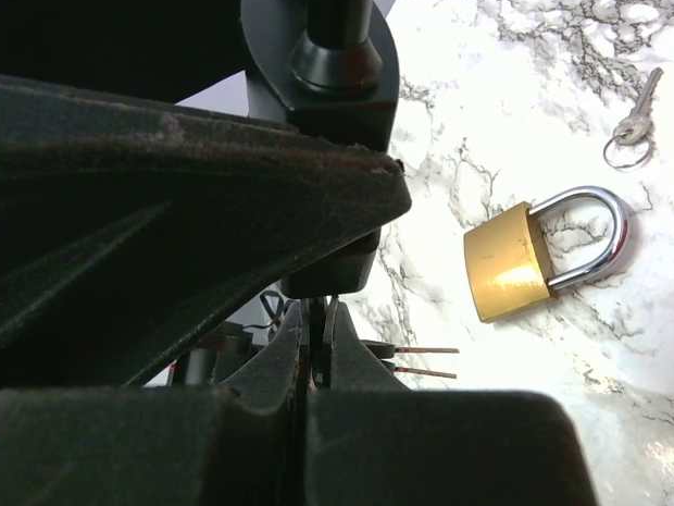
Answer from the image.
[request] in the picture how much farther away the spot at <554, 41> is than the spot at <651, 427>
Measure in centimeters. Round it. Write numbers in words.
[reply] ten centimetres
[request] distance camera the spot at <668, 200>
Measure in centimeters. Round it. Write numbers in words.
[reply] twenty-one centimetres
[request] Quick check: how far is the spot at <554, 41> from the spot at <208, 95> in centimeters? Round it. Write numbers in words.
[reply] forty centimetres
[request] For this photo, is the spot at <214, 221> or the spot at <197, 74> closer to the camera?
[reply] the spot at <214, 221>
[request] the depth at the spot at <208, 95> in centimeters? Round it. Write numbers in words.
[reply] fifty-four centimetres
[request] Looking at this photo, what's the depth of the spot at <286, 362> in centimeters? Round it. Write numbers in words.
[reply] nine centimetres
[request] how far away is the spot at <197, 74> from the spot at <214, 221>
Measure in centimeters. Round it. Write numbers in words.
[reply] six centimetres
